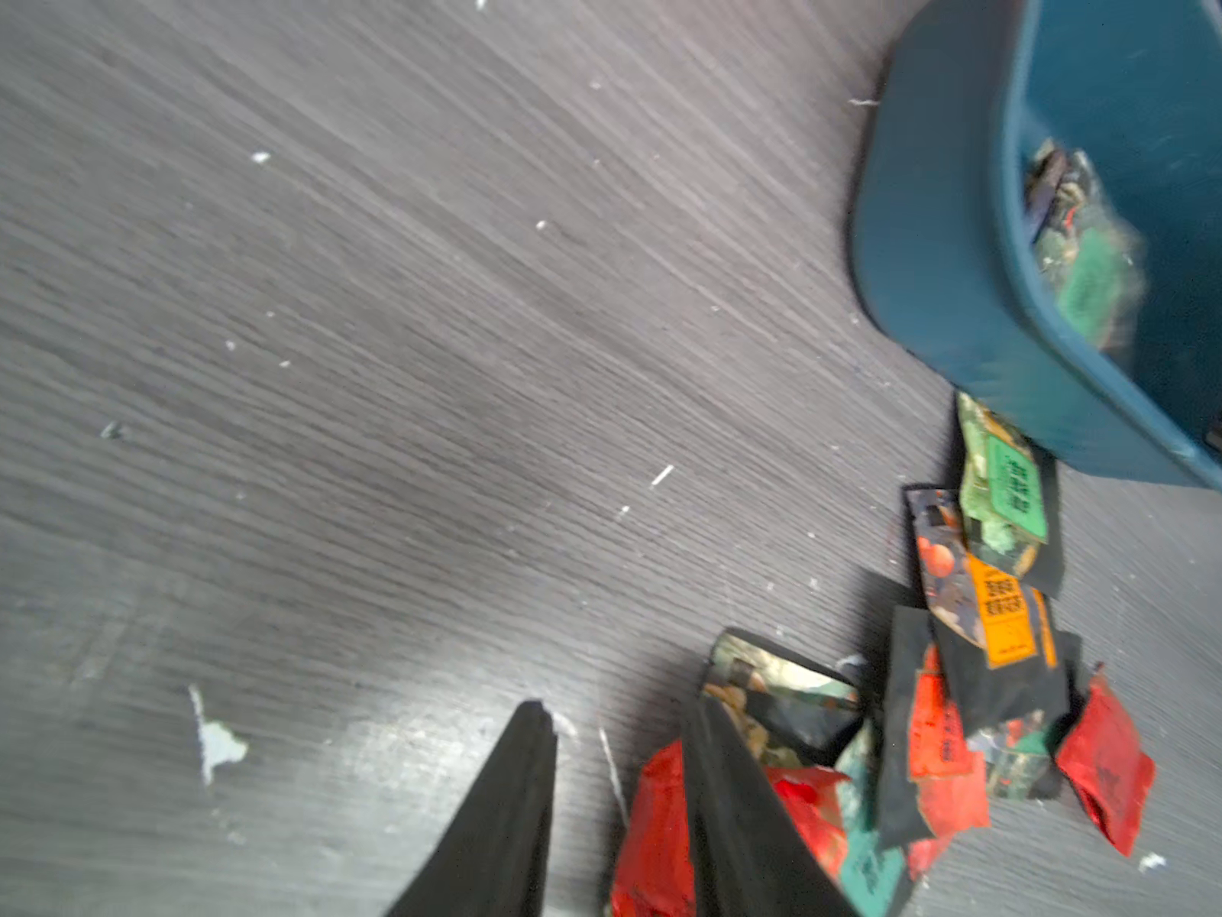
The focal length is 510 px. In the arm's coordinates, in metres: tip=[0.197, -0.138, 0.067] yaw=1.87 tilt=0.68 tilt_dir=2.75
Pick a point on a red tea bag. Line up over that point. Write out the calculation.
Red tea bag: at (1103, 762)
Where the gripper would land: (513, 644)
Error right in the image ≈ 0.310 m
Error up in the image ≈ -0.097 m
Image right, in the arm's axes = (cos(yaw), sin(yaw)) = (cos(1.87), sin(1.87)) = (-0.295, 0.956)
Image up, in the arm's axes = (-sin(yaw), cos(yaw)) = (-0.956, -0.295)
Move = error right · image right + error up · image up = 0.310 · (-0.295, 0.956) + (-0.097) · (-0.956, -0.295) = (0.001, 0.325) m
Goal = tip + move = (0.197, -0.138) + (0.001, 0.325) = (0.198, 0.187) m
Length of the move = √(0.001² + 0.325²) = 0.325 m
Lined up already (within 0.02 m)? 0.325 ≥ 0.02, so no
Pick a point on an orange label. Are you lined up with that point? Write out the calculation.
Orange label: at (1001, 597)
Where the gripper would land: (513, 644)
Error right in the image ≈ 0.206 m
Error up in the image ≈ -0.005 m (as if seen from straight overhead; perspective puts the point's pixel above the landing spot)
Image right, in the arm's axes = (cos(yaw), sin(yaw)) = (cos(1.87), sin(1.87)) = (-0.295, 0.956)
Image up, in the arm's axes = (-sin(yaw), cos(yaw)) = (-0.956, -0.295)
Move = error right · image right + error up · image up = 0.206 · (-0.295, 0.956) + (-0.005) · (-0.956, -0.295) = (-0.056, 0.198) m
Goal = tip + move = (0.197, -0.138) + (-0.056, 0.198) = (0.141, 0.060) m
Length of the move = √((-0.056)² + 0.198²) = 0.206 m
Lined up (within 0.02 m)? 0.206 ≥ 0.02, so no
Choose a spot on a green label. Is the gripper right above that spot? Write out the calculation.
Green label: at (1016, 498)
Where the gripper would land: (513, 644)
Error right in the image ≈ 0.234 m
Error up in the image ≈ 0.033 m
Image right, in the arm's axes = (cos(yaw), sin(yaw)) = (cos(1.87), sin(1.87)) = (-0.295, 0.956)
Image up, in the arm's axes = (-sin(yaw), cos(yaw)) = (-0.956, -0.295)
Move = error right · image right + error up · image up = 0.234 · (-0.295, 0.956) + 0.033 · (-0.956, -0.295) = (-0.101, 0.214) m
Goal = tip + move = (0.197, -0.138) + (-0.101, 0.214) = (0.096, 0.076) m
Length of the move = √((-0.101)² + 0.214²) = 0.237 m
Lined up (within 0.02 m)? 0.237 ≥ 0.02, so no
